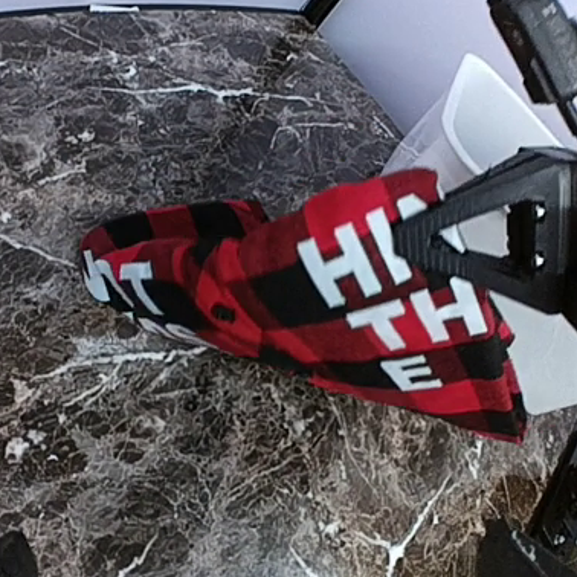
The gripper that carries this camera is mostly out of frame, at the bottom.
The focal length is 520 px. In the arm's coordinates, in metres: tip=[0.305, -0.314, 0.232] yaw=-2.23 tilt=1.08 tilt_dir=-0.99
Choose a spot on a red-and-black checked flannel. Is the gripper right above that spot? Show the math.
Red-and-black checked flannel: at (217, 272)
Going straight down, the gripper lands at: (60, 566)
Offset right in the picture ≈ 0.040 m
Offset up in the picture ≈ 0.142 m
Picture right, in the arm's axes = (cos(yaw), sin(yaw)) = (cos(-2.23), sin(-2.23)) = (-0.612, -0.790)
Picture up, in the arm's axes = (-sin(yaw), cos(yaw)) = (0.790, -0.612)
Move = offset right · picture right + offset up · picture up = 0.040 · (-0.612, -0.790) + 0.142 · (0.790, -0.612) = (0.088, -0.119) m
New position = tip + move = (0.305, -0.314) + (0.088, -0.119) = (0.393, -0.433) m
Distance to move = √(0.088² + (-0.119)²) = 0.148 m
Lined up (within 0.02 m)? 0.148 ≥ 0.02, so no
